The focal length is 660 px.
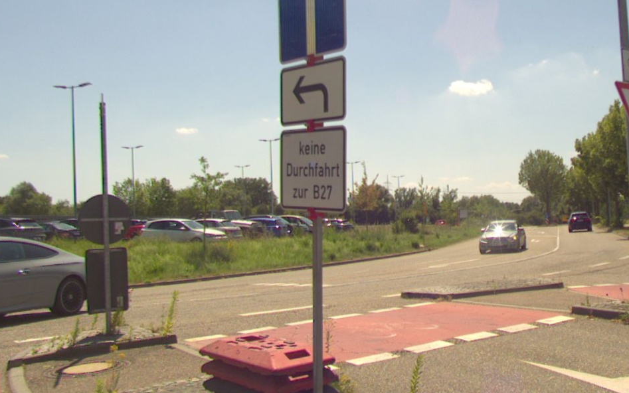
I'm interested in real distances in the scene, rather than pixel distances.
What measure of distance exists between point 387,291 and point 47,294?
6.09 m

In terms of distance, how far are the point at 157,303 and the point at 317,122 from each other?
1175 cm

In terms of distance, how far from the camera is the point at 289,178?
376 cm

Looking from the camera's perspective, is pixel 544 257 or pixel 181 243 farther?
pixel 181 243

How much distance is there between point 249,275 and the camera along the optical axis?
79.9ft

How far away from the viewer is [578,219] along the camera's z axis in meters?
51.5

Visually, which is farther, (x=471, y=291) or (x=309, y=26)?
(x=471, y=291)

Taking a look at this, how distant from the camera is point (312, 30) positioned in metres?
3.58

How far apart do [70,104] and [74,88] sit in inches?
40.2

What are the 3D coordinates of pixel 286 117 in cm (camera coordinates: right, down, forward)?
(-15, -44, 384)

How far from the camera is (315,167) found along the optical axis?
3.49 m

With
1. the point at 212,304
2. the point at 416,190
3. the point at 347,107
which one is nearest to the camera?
the point at 347,107

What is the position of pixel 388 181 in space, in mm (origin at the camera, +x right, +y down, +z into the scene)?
(372, -71, 3288)

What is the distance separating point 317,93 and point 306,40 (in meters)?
0.33

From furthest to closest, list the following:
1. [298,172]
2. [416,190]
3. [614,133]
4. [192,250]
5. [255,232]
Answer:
[416,190]
[614,133]
[255,232]
[192,250]
[298,172]

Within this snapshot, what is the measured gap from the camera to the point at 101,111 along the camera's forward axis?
8.32 meters

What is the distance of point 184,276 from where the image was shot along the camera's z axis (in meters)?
23.0

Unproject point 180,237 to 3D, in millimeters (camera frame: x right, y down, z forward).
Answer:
(-5672, 1706, 29832)

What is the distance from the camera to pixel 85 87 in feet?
148

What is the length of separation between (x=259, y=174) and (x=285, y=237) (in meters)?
32.1

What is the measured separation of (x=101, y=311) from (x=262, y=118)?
1036cm

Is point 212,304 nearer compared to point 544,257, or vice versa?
point 212,304

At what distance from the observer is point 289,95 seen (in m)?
3.75
